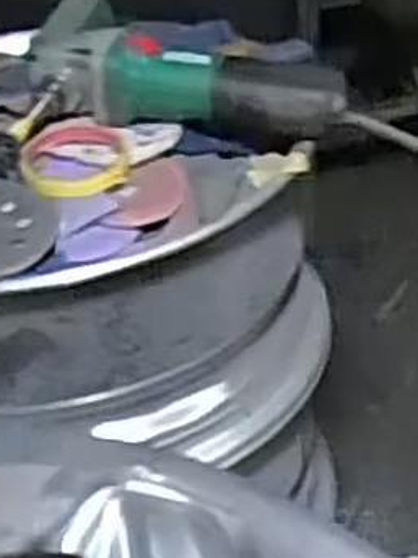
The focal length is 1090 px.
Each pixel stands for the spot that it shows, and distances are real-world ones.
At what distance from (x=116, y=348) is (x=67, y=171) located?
143mm

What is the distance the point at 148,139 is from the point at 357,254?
3.858 ft

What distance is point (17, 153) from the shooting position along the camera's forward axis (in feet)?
2.780

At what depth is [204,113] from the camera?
2.837 feet

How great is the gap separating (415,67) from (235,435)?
1.171 metres

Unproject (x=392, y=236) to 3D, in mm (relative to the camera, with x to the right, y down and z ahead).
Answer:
(330, -76, 1985)

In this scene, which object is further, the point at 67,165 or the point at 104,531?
the point at 67,165

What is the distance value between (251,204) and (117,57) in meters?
0.184

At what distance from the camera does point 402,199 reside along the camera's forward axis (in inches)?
75.82

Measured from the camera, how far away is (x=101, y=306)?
805 millimetres

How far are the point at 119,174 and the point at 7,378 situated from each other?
0.180m

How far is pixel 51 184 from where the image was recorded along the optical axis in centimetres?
83.3

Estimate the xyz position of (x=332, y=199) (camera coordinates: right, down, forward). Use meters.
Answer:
(0.216, -0.139, 1.930)

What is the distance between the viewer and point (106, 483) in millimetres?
518

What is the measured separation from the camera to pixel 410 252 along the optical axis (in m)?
2.003

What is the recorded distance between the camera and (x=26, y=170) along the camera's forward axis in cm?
84.2

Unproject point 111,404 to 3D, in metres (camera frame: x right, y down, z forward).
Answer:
(-0.077, 0.099, 0.854)

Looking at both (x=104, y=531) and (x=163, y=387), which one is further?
(x=163, y=387)

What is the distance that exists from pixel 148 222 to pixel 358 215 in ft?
3.840

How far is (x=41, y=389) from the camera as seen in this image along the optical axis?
82.7 cm
